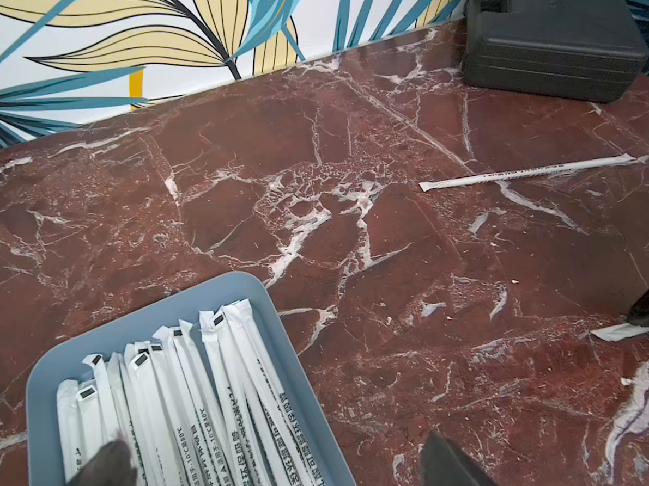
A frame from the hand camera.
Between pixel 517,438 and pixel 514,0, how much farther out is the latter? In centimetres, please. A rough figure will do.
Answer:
26
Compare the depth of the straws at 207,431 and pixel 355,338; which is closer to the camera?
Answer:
straws at 207,431
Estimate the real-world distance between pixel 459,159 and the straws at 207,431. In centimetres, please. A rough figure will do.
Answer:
37
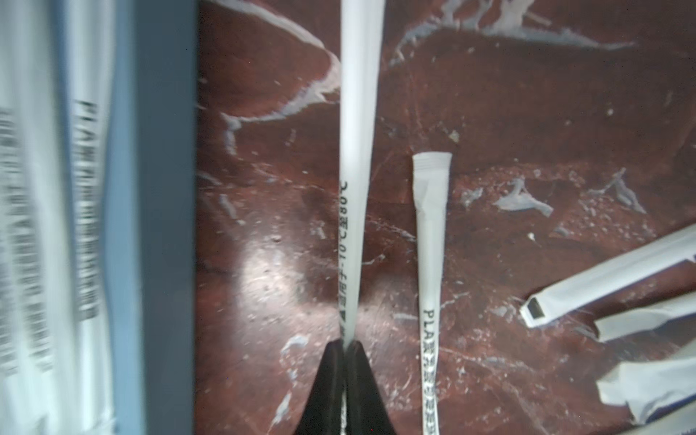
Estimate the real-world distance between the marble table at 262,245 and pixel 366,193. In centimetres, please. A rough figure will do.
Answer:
5
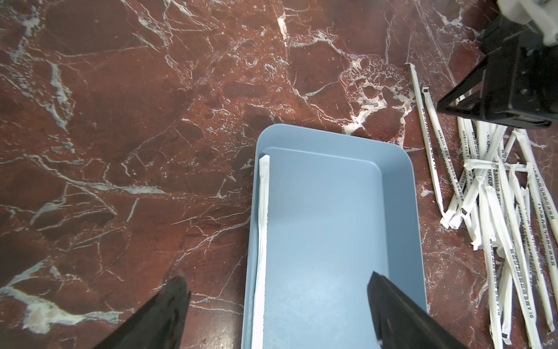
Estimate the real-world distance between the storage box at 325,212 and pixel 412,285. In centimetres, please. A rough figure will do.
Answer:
12
